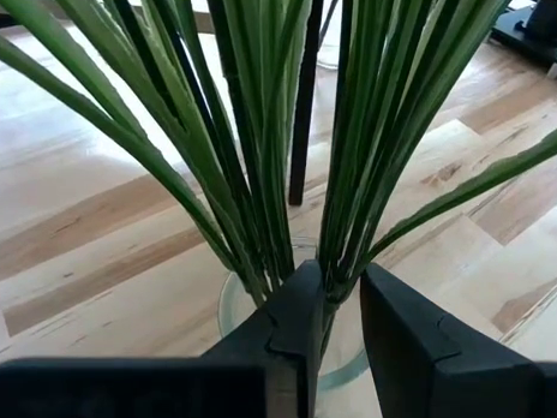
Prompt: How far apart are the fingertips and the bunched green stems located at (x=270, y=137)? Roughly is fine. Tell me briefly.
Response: My estimate: 2 inches.

